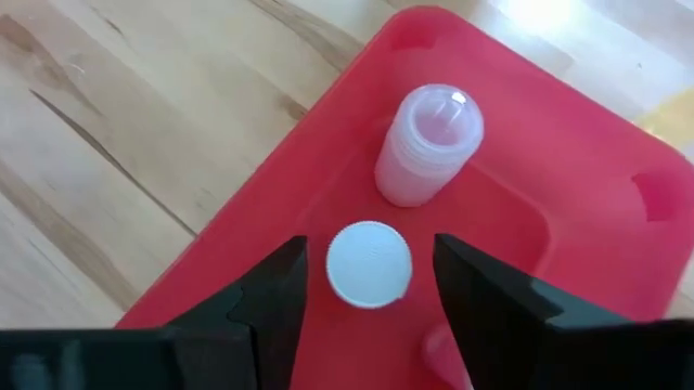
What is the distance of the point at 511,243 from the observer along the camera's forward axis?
0.551 ft

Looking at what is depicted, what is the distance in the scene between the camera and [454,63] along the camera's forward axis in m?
0.136

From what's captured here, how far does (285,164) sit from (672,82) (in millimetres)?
231

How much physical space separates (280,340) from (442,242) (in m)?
0.051

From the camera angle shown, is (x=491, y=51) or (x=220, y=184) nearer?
(x=491, y=51)

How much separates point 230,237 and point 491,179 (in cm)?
13.0

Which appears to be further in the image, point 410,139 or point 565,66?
point 565,66

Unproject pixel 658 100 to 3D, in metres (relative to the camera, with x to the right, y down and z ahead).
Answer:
(0.177, -0.052, 0.199)

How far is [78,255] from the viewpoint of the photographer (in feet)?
0.535

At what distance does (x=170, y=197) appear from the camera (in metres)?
0.173

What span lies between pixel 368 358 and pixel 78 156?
173 millimetres

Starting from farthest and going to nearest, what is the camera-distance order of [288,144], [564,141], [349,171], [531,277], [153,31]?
[153,31]
[349,171]
[564,141]
[288,144]
[531,277]

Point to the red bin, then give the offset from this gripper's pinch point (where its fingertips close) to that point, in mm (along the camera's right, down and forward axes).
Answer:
(510, 217), offset (70, -6, 64)

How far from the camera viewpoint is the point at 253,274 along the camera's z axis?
78 mm

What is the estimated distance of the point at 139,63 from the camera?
19.6 cm

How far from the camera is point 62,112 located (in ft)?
0.609

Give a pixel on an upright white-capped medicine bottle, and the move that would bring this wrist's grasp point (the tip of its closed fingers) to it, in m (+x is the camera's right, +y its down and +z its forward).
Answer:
(369, 270), offset (-0.004, 0.004, -0.007)

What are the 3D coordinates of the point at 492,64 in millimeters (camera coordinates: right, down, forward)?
(54, -47, 131)

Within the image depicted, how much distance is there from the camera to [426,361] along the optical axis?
0.496ft
